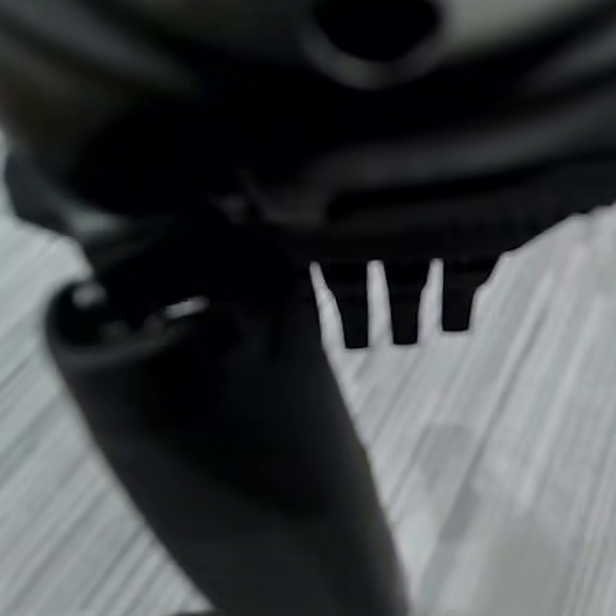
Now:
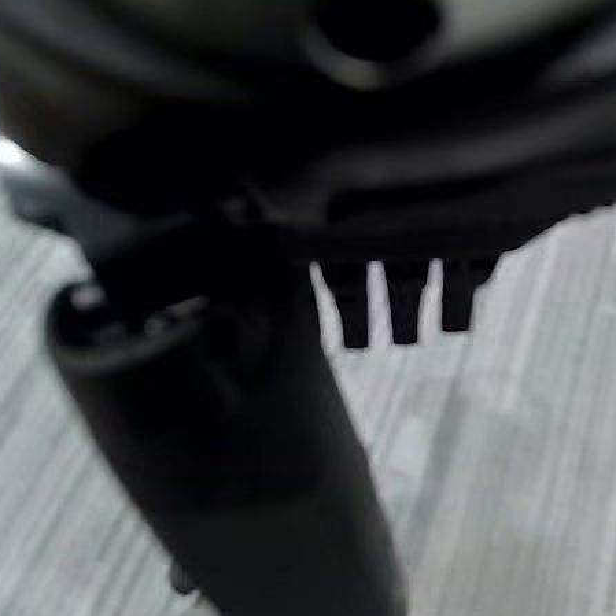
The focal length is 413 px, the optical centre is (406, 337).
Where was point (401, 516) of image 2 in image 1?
hidden
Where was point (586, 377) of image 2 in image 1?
[605, 491]
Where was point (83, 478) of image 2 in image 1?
[83, 522]
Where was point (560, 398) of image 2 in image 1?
[575, 509]
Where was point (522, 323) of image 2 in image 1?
[543, 422]
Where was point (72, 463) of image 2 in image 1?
[76, 505]
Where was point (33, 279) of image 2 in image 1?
hidden
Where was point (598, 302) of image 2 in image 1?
out of view
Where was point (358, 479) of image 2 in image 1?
on the gripper
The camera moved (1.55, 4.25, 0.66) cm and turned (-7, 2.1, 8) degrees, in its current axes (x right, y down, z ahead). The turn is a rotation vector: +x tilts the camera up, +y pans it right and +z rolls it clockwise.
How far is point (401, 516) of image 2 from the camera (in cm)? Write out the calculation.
Match in image 1: hidden, so can't triangulate
Depth by eye ~ 51.3 cm
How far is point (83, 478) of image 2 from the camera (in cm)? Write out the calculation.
Match in image 1: (83, 522)
Lens distortion: small
Without the rotation = (83, 522) rotated by (7, -2.1, -8) degrees = (101, 511)
Shift in y = 511 - 478 = 33 px
Pixels from centre = 511 - 337 = 174 px
Depth = (focal length * move down - pixels from centre * move ahead) / shift = (413 * 4.25 - 174 * 0.66) / 33 = (1755.25 - 114.84) / 33 = 1640.41 / 33 = 49.7 cm
